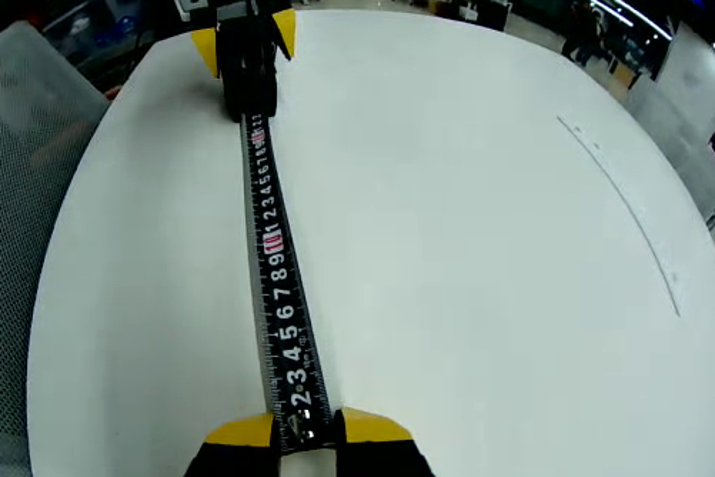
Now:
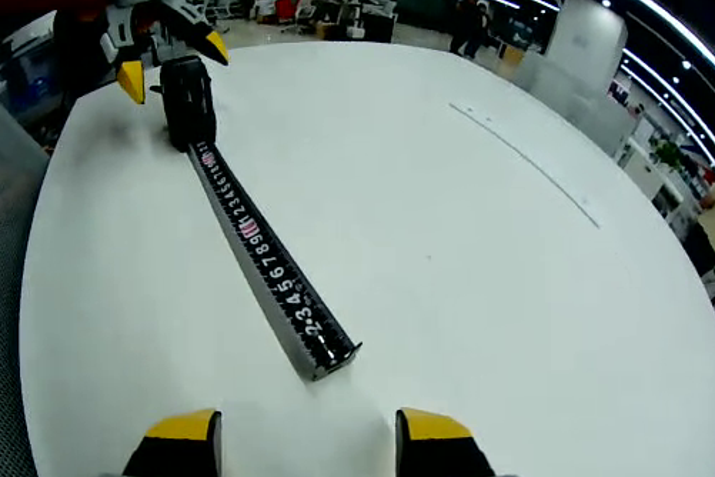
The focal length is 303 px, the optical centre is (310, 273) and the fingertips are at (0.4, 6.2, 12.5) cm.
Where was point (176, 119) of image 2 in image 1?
[230, 86]
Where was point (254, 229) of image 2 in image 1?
[278, 245]
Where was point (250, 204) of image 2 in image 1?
[282, 211]
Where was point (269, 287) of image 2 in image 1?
[267, 319]
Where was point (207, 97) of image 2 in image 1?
[268, 66]
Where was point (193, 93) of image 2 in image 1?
[248, 60]
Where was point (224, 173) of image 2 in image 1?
[268, 161]
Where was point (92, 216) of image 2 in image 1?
[135, 175]
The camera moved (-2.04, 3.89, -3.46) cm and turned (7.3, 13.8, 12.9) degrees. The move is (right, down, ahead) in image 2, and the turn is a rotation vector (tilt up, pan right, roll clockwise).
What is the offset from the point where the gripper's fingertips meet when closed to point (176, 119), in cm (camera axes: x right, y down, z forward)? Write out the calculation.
In image 1: (230, 86)
Lens distortion: too large to triangulate
Estimated depth ≈ 23.7 cm
Right of the camera ≈ -12.6 cm
Down from the camera ≈ -14.4 cm
Offset = (right, down, depth) - fingertips = (-12.6, -14.4, 23.7) - (0.4, 6.2, 12.5) = (-13.0, -20.6, 11.2) cm
Would the fingertips close on that exact spot? no
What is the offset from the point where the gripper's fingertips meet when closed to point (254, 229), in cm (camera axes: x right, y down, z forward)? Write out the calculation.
In image 1: (278, 245)
Lens distortion: small
Corrected for the turn = (278, 245) rotated by (-7.3, -13.8, -12.9) degrees = (200, 300)
Shift in y = 300 - 229 = 71 px
Pixels from centre = 300 - 273 = 27 px
Depth = (focal length · move down - pixels from centre · move ahead) / shift = (303 · 3.89 - 27 · (-3.46)) / 71 = (1178.67 - (-93.42)) / 71 = 1272.09 / 71 = 17.9 cm
Right of the camera = (x - centre x) · depth / focal length = (254 - 310) · 17.9 / 303 = -3.3 cm
Down from the camera = (y - centre y) · depth / focal length = (229 - 273) · 17.9 / 303 = -2.6 cm
Offset = (right, down, depth) - fingertips = (-3.3, -2.6, 17.9) - (0.4, 6.2, 12.5) = (-3.7, -8.8, 5.4) cm
Would the fingertips close on that exact spot? no
